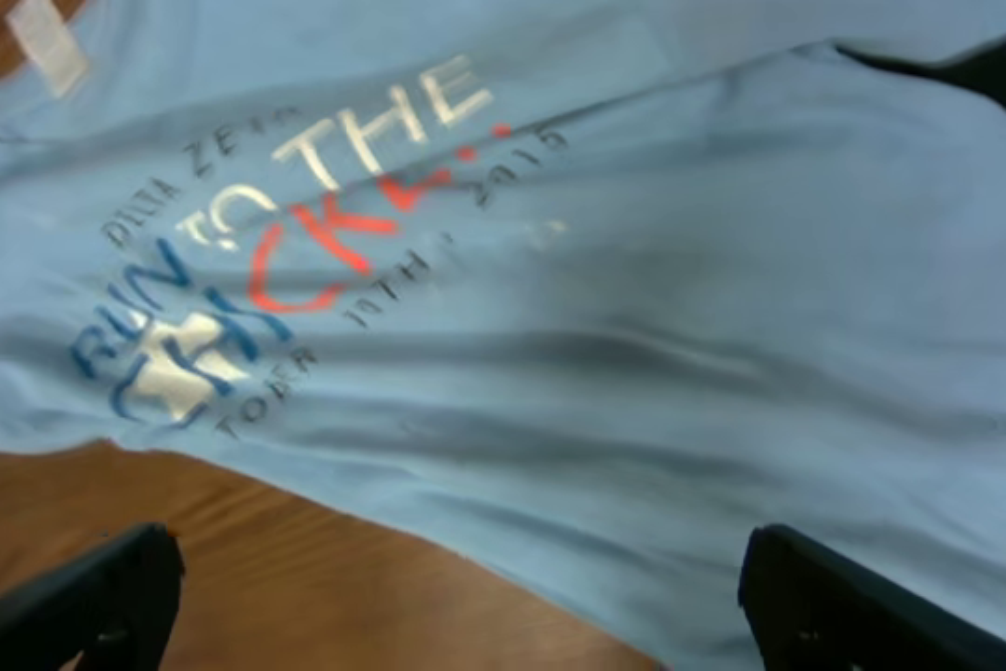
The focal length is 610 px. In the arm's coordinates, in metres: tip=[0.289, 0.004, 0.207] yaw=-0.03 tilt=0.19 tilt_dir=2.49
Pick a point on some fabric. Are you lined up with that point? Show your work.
Fabric: at (567, 276)
Going straight down, the gripper lands at: (532, 270)
Gap right in the image ~ 0.017 m
Gap up in the image ~ -0.002 m
Image right, in the arm's axes = (cos(yaw), sin(yaw)) = (cos(-0.03), sin(-0.03)) = (1.000, -0.030)
Image up, in the arm's axes = (-sin(yaw), cos(yaw)) = (0.030, 1.000)
Move = gap right * image right + gap up * image up = 0.017 * (1.000, -0.030) + (-0.002) * (0.030, 1.000) = (0.017, -0.003) m
Target = tip + move = (0.289, 0.004) + (0.017, -0.003) = (0.306, 0.001) m
Length of the move = sqrt(0.017**2 + (-0.003)**2) = 0.017 m
Lined up (within 0.02 m)? 0.017 < 0.02, so yes
